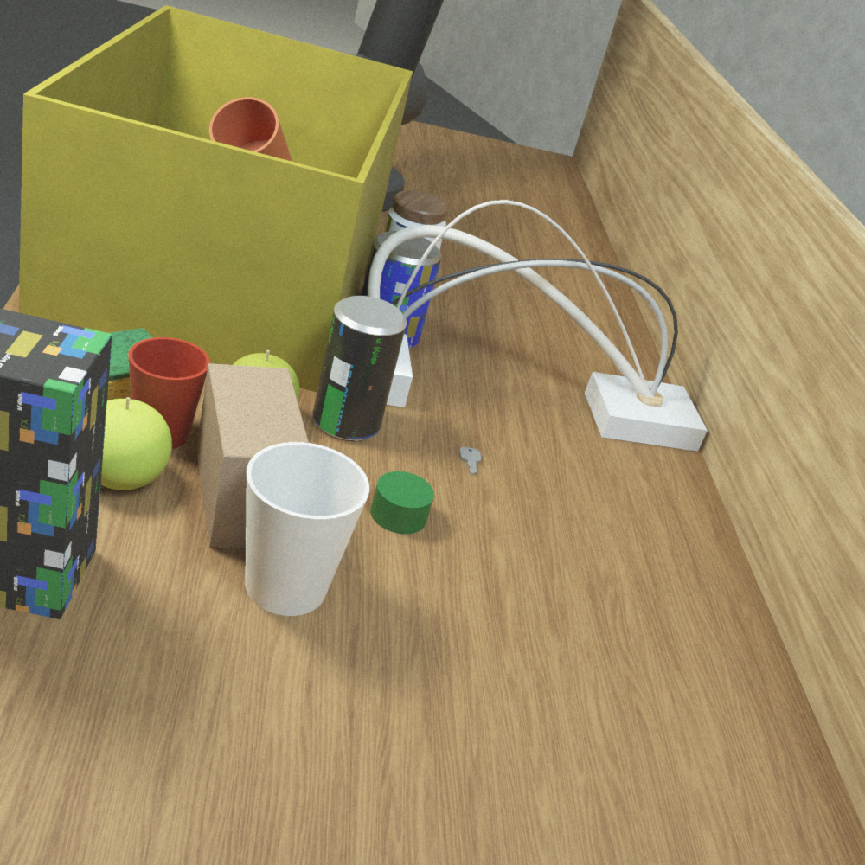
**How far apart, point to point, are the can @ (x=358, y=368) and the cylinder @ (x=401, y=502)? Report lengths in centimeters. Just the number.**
13.5

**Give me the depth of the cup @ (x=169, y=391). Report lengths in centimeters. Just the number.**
85.9

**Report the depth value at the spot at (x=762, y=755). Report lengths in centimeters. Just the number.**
77.0

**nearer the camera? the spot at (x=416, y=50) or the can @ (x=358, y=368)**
can @ (x=358, y=368)

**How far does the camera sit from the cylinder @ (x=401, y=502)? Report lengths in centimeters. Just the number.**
87.1

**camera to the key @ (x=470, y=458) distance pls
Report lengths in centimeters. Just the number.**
99.4

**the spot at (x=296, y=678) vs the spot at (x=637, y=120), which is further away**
spot at (x=637, y=120)

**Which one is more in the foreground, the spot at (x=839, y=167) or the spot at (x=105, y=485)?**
spot at (x=105, y=485)

